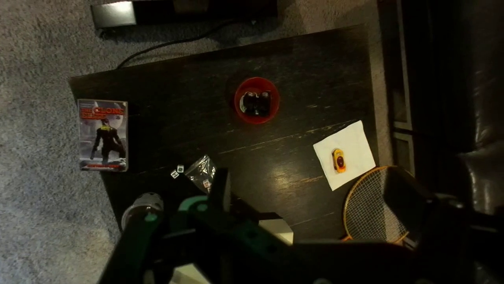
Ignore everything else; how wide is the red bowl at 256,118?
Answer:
It measures about 12.0 cm.
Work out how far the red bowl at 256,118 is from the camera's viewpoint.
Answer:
The red bowl at 256,118 sits about 76.4 cm away.
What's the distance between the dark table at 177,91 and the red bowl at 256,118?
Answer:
roughly 21.8 cm
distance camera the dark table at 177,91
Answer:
Depth: 75.1 cm.
